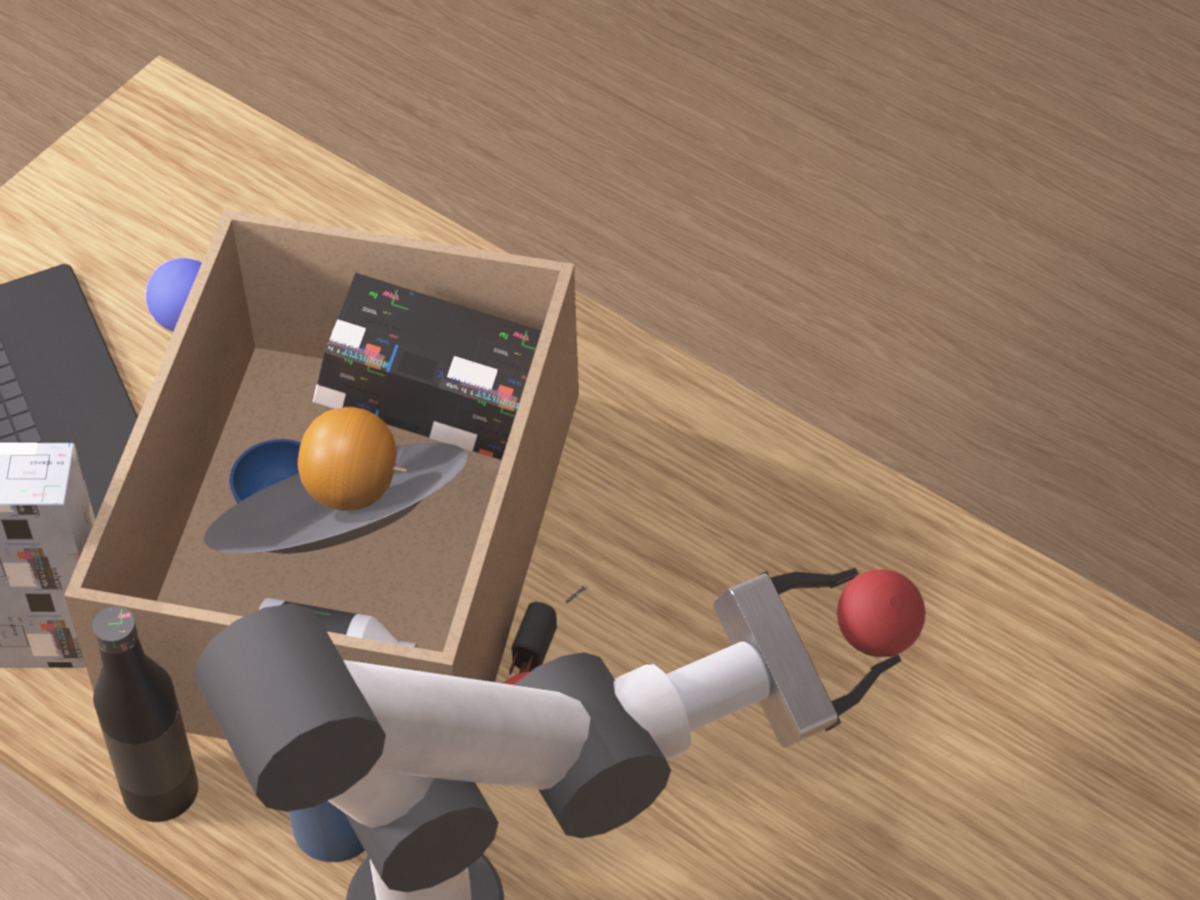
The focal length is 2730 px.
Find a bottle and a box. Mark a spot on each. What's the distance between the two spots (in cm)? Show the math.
Bottle: at (141, 723), depth ≈ 201.0 cm
Box: at (427, 365), depth ≈ 220.4 cm
Difference across the image ≈ 33.4 cm
Depth difference = 220.4 - 201.0 = 19.4 cm
Total distance = √(difference across the image² + depth difference²) = √(33.4² + 19.4²) = 38.6 cm
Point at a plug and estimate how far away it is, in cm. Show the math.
Pixel: (533, 637)
Opposite edges: (519, 673), (547, 604)
Apparent size = √((547 - 519)² + (673 - 604)²) = 74 px
Real size ≈ 5.9 cm
Distance = focal length · real size / apparent size = 2730 · 5.9 / 74 = 217.7 cm
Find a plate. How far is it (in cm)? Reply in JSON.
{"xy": [320, 525], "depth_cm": 217.6}
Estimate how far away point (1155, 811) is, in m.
2.109
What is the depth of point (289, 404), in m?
2.368
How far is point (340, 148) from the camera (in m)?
3.823
